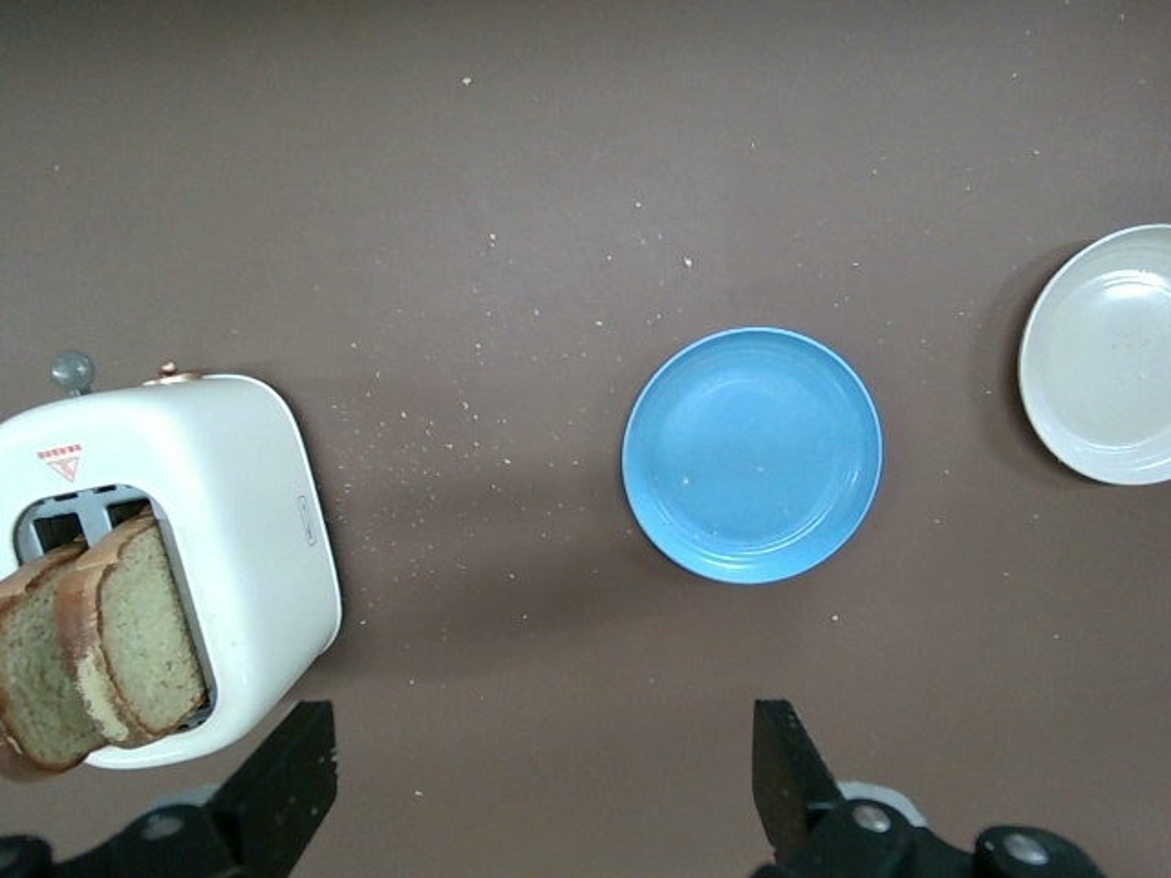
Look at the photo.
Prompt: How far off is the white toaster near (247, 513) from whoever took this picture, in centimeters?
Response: It's 42.8 centimeters away.

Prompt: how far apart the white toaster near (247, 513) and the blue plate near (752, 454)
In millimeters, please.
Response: 358 millimeters or so.

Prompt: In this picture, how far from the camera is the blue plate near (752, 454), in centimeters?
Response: That's 55.3 centimeters.

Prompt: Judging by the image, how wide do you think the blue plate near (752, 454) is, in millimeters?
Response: Looks like 199 millimeters.

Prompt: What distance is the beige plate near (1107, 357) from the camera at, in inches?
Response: The depth is 21.6 inches.

